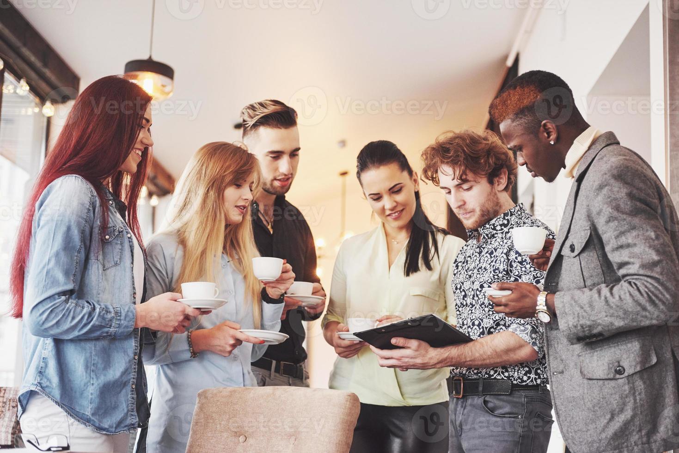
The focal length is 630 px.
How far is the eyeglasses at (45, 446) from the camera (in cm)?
146.8
